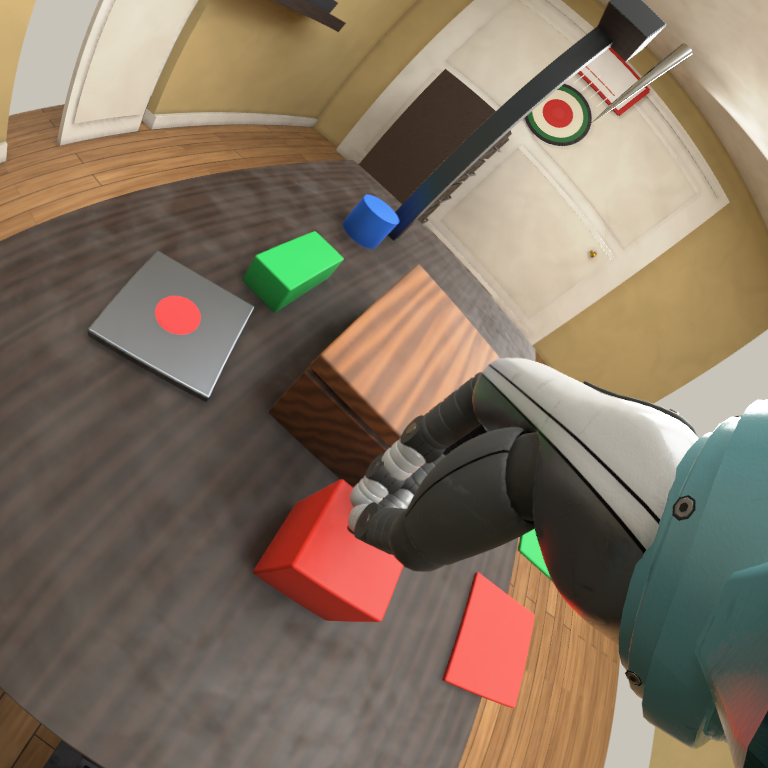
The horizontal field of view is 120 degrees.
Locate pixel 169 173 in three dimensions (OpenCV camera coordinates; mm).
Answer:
(-1064, -1045, 1394)

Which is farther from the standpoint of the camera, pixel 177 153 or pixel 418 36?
pixel 418 36

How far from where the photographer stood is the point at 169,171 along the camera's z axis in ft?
4.591

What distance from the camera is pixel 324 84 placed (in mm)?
2359

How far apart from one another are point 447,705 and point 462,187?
314.6 cm

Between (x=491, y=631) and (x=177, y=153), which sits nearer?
(x=491, y=631)

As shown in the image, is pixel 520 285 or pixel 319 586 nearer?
pixel 319 586

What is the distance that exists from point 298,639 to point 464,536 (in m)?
0.171

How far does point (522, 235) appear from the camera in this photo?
8.852ft

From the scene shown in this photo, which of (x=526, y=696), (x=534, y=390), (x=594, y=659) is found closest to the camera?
(x=534, y=390)

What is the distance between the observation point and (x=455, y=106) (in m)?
1.665

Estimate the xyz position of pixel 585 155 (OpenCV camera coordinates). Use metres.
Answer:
(1.545, -1.752, 2.134)

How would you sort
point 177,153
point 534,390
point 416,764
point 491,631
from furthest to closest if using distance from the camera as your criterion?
1. point 177,153
2. point 491,631
3. point 416,764
4. point 534,390

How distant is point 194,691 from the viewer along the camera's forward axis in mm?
130

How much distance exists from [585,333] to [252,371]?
341.8 cm

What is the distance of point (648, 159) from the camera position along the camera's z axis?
192.4 cm

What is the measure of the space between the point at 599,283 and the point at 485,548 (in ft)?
10.668

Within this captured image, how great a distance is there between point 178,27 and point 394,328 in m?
2.029

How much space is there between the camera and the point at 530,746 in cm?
101.1

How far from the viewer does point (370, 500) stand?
0.165 metres

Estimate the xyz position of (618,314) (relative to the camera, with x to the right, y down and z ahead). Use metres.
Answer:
(2.112, -0.626, 2.799)

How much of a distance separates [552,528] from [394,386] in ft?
0.590

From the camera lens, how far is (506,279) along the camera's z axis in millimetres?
2958
